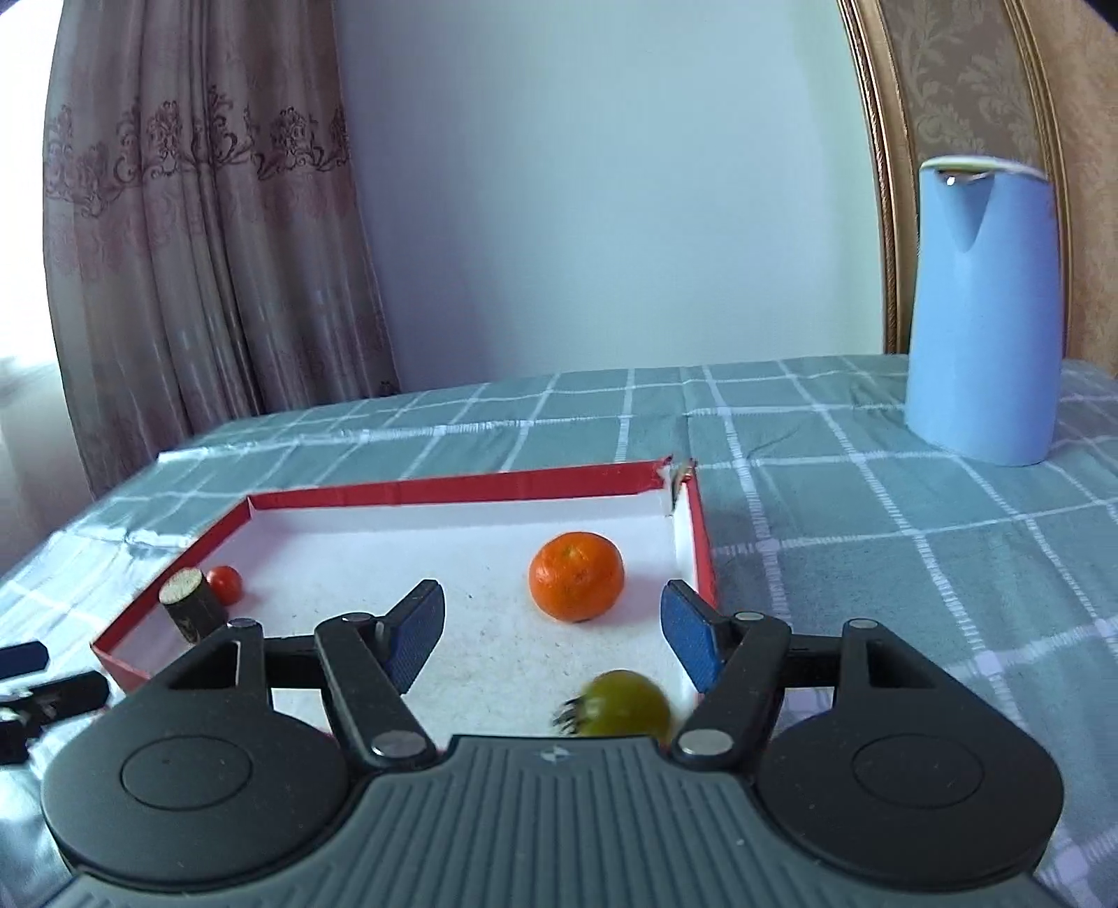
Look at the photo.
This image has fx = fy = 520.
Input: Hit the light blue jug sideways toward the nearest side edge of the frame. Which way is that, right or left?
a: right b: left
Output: a
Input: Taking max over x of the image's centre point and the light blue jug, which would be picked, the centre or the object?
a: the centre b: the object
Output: b
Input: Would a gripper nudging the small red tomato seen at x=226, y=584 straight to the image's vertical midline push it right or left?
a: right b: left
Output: a
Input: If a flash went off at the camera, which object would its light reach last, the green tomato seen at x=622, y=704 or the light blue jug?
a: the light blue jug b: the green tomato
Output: a
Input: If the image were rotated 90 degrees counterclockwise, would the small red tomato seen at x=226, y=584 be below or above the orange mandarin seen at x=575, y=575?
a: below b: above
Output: a
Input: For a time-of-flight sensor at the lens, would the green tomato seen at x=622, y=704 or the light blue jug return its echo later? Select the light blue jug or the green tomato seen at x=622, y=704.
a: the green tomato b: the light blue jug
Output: b
